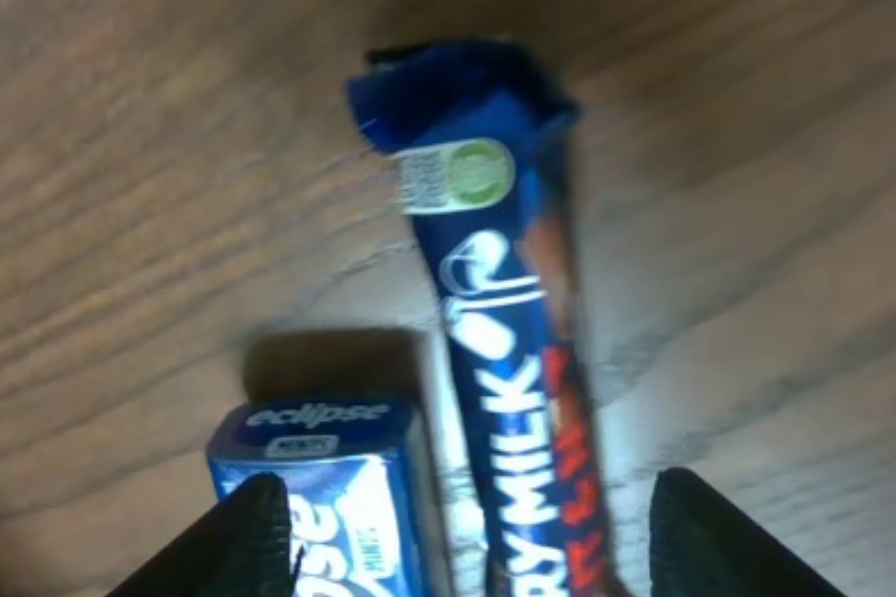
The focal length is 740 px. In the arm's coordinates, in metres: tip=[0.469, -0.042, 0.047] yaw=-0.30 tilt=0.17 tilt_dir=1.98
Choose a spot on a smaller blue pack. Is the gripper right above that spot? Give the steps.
Smaller blue pack: pixel (343, 445)
Going straight down, the gripper lands at: (479, 421)
Gap right in the image ≈ -0.026 m
Gap up in the image ≈ -0.012 m
Image right, in the arm's axes = (cos(yaw), sin(yaw)) = (cos(-0.30), sin(-0.30)) = (0.955, -0.296)
Image up, in the arm's axes = (-sin(yaw), cos(yaw)) = (0.296, 0.955)
Move = gap right × image right + gap up × image up = -0.026 × (0.955, -0.296) + (-0.012) × (0.296, 0.955) = (-0.028, -0.004) m
Target = tip + move = (0.469, -0.042) + (-0.028, -0.004) = (0.441, -0.046) m
Length of the move = √((-0.028)² + (-0.004)²) = 0.028 m
Lined up (within 0.02 m)? 0.028 ≥ 0.02, so no
